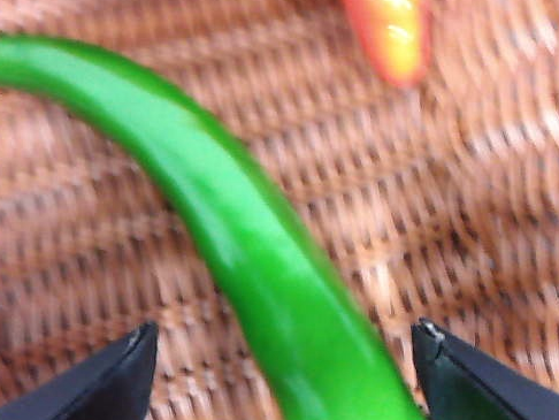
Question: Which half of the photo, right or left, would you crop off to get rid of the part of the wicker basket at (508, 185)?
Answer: right

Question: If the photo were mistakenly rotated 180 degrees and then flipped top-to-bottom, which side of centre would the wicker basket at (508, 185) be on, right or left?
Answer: left

